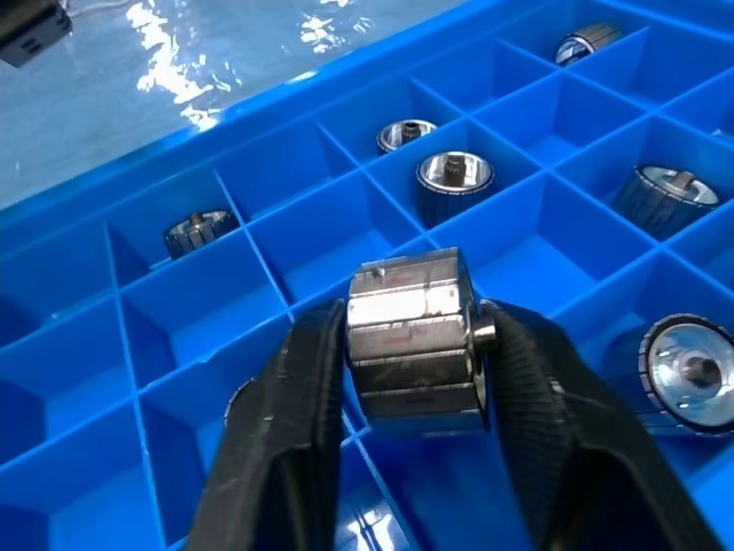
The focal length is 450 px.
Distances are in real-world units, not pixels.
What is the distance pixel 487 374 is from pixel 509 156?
0.376ft

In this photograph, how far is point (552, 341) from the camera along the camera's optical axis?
0.074 m

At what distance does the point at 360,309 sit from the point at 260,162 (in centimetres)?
12.4

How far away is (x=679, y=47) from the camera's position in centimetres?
19.1

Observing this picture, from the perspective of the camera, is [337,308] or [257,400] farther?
[337,308]

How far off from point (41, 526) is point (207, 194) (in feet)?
0.419

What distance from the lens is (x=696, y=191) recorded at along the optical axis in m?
0.157

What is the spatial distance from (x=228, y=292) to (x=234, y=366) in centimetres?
4.5

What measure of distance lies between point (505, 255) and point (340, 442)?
0.126m

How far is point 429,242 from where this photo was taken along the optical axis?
153 mm

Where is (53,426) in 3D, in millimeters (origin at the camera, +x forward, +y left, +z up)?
(164, 112, -56)

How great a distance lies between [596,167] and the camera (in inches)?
6.79

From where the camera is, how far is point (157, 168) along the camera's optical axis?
6.93 inches

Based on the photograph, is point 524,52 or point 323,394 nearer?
point 323,394

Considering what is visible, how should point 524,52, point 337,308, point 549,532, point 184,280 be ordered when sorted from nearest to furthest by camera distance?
point 549,532 → point 337,308 → point 184,280 → point 524,52

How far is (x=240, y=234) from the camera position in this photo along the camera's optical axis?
0.554 ft

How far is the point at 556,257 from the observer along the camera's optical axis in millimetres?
174

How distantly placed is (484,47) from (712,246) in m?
0.134

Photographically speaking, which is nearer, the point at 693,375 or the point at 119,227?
the point at 693,375

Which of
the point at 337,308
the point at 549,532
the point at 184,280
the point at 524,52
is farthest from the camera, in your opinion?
the point at 524,52

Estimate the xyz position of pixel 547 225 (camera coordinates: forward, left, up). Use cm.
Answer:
(17.5, -7.4, 1.9)

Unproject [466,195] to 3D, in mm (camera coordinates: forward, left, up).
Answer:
(174, -42, 30)

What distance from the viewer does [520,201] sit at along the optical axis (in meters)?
0.165
